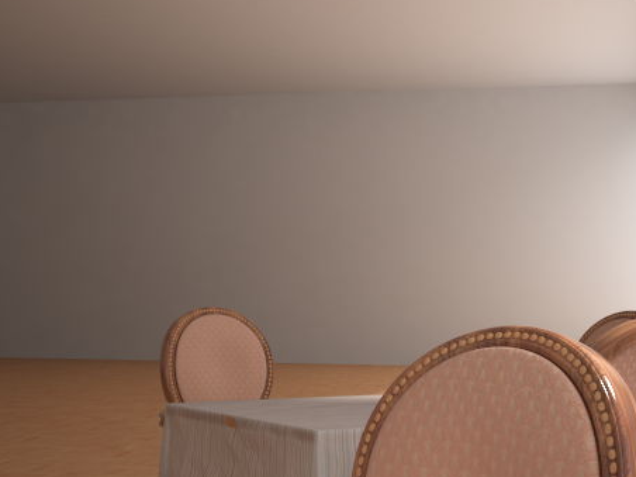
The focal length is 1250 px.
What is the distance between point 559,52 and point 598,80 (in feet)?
7.08

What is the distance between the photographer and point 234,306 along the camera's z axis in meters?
18.7

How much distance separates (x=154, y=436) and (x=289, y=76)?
30.9 feet

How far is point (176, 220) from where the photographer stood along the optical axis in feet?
62.2

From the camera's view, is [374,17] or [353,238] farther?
[353,238]

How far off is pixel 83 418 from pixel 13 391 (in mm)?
2958

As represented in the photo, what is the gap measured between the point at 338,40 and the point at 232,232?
15.8 ft

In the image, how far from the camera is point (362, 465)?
148 cm

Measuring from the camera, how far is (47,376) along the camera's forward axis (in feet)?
49.1

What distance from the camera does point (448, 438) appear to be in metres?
1.38

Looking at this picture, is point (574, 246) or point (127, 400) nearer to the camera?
point (127, 400)

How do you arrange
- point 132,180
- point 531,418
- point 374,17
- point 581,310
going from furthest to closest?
1. point 132,180
2. point 581,310
3. point 374,17
4. point 531,418

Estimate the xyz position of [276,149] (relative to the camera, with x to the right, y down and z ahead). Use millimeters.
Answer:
(-619, -1317, 18662)

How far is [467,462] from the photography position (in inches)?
53.6

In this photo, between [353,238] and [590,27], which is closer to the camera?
[590,27]

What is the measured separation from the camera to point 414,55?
617 inches

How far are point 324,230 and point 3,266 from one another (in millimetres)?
5194

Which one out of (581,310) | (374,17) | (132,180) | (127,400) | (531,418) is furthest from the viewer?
(132,180)

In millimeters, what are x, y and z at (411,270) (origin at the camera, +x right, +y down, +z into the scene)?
(1357, 473, 18099)

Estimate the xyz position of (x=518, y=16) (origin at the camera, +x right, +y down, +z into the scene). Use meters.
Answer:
(2.15, -2.38, 13.47)

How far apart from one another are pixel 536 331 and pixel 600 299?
54.3 ft

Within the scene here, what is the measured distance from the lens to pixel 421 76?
17.1m

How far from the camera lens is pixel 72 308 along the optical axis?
19286 mm
